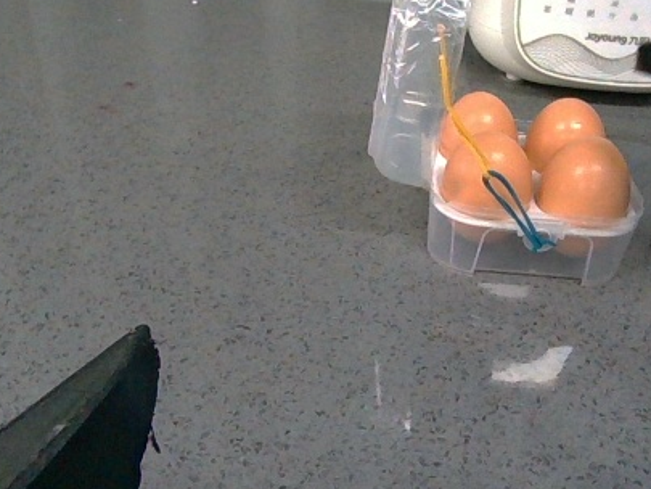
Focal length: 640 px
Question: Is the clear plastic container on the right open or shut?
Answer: Open

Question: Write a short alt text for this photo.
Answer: A small plastic carton of brown eggs sits on a speckled grey surface near a cream-coloured appliance.

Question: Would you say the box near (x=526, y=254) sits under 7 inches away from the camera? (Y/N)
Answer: N

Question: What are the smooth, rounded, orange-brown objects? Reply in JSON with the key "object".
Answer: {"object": "eggs"}

